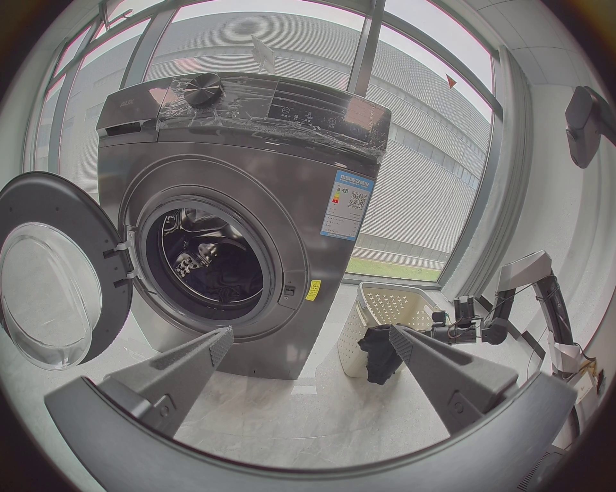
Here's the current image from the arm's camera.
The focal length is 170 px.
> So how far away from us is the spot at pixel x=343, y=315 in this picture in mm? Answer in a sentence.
Its depth is about 931mm.
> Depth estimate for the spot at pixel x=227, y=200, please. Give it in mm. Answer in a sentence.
It's roughly 255mm from the lens.
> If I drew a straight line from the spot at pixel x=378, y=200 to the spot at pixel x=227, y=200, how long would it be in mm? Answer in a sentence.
They're about 1057mm apart.
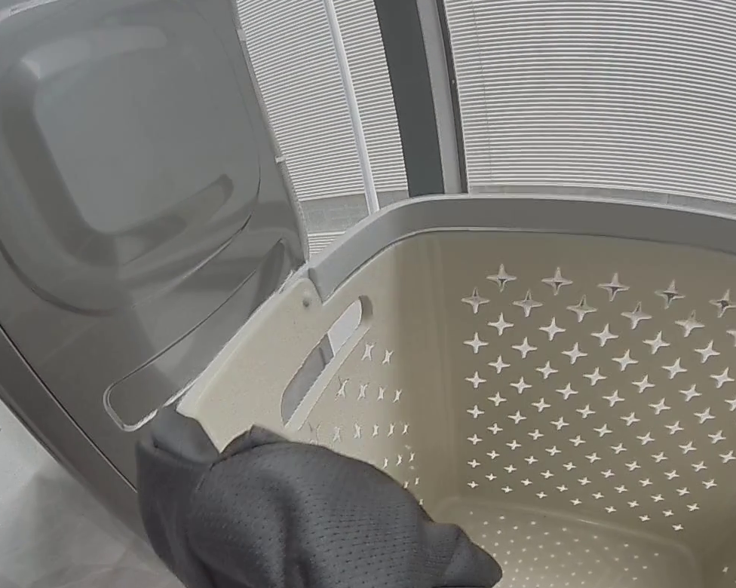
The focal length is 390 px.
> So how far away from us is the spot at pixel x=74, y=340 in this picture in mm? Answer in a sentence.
Its depth is about 243mm.
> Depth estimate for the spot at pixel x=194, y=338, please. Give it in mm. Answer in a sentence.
It's roughly 352mm from the lens.
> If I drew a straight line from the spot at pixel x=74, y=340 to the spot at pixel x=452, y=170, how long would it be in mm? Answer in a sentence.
They're about 633mm apart.
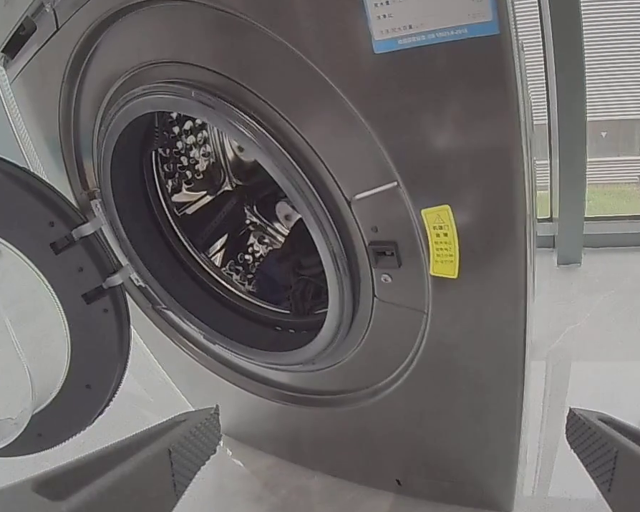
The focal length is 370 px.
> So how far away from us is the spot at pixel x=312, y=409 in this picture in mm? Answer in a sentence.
Its depth is about 447mm.
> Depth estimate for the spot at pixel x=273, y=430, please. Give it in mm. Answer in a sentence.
It's roughly 566mm from the lens.
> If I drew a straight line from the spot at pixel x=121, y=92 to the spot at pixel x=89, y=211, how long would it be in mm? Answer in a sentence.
They're about 214mm apart.
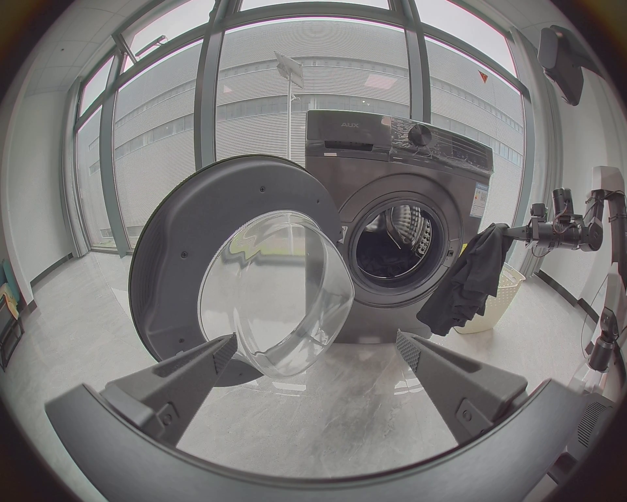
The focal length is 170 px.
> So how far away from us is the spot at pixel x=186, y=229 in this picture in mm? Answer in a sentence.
Its depth is about 156mm.
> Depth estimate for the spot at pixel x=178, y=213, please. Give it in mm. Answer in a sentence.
It's roughly 146mm from the lens.
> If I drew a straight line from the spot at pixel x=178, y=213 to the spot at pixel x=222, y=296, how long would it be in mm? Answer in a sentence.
They're about 124mm apart.
